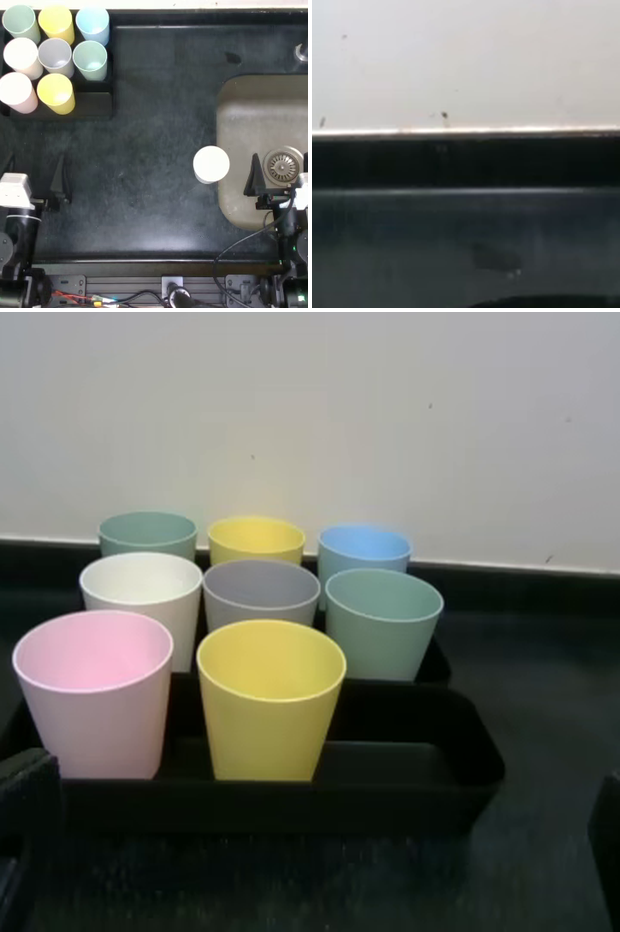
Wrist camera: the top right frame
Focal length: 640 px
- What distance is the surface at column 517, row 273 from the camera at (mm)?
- approximately 421 millimetres
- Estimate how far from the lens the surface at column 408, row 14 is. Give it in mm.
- approximately 493 millimetres
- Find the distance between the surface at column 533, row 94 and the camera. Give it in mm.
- approximately 504 millimetres
